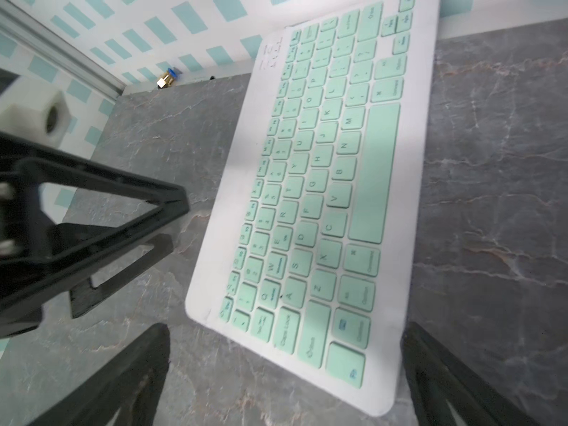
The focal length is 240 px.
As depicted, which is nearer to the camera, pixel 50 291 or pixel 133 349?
pixel 133 349

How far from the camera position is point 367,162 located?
0.149 m

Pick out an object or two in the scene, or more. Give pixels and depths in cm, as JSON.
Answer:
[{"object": "keypad", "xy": [319, 206], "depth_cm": 15.8}]

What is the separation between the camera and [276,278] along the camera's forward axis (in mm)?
160

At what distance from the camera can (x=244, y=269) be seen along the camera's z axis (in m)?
0.176

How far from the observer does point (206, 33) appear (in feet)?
0.933

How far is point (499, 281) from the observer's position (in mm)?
108

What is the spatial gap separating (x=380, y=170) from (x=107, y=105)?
55.1cm

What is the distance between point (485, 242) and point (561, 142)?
0.056 m

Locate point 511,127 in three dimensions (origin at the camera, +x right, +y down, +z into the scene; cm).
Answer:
(11.8, -4.1, 12.2)

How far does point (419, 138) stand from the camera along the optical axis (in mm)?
139

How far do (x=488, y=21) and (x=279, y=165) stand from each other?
0.515ft

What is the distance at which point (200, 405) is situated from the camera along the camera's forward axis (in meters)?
0.167

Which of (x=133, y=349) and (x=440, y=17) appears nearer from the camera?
(x=133, y=349)

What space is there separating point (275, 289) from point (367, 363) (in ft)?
0.213

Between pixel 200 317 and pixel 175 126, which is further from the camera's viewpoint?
pixel 175 126

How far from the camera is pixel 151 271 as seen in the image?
0.235 metres

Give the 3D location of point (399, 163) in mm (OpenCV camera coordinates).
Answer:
(69, -27, 140)
